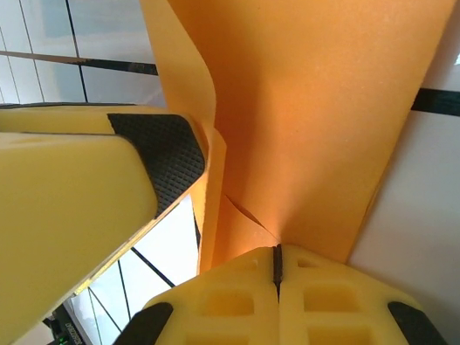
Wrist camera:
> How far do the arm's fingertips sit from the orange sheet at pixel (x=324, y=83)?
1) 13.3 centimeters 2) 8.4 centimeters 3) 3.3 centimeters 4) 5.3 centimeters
4
